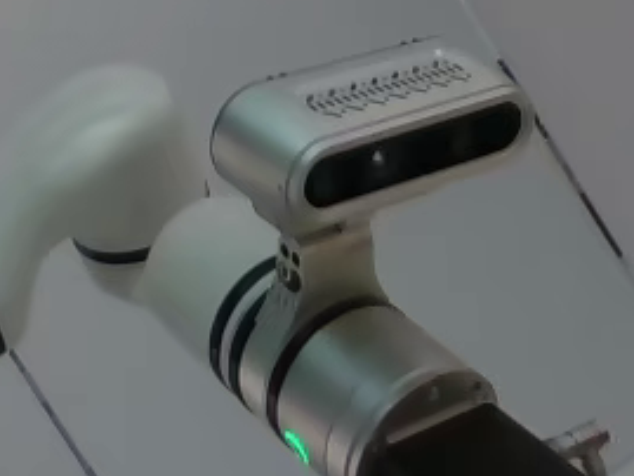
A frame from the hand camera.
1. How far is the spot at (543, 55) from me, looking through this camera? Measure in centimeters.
Close to 100.3 cm.
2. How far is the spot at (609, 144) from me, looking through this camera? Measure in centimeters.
Close to 99.5 cm.
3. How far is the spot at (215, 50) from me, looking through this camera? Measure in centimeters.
Close to 98.9 cm.
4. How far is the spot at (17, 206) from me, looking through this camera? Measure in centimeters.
Close to 55.2 cm.
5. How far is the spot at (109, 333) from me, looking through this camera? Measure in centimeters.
Close to 95.4 cm.
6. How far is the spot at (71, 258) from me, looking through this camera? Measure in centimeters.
Close to 95.2 cm.
